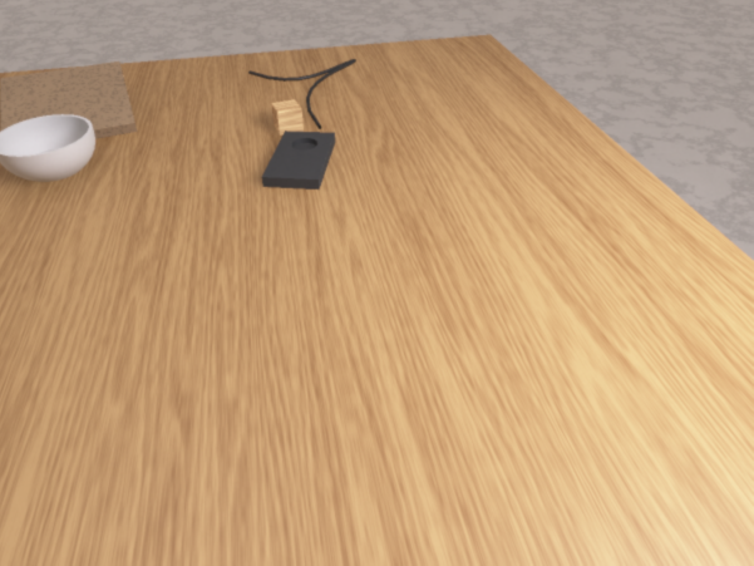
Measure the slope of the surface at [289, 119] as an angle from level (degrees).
90 degrees
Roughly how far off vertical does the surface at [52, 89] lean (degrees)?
79 degrees
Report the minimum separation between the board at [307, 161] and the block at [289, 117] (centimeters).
1.4 cm
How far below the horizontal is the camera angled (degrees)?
40 degrees
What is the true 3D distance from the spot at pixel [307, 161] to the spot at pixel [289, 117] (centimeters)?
9.2 cm
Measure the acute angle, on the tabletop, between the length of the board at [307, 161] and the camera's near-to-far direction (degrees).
6 degrees
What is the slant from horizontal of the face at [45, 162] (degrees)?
83 degrees
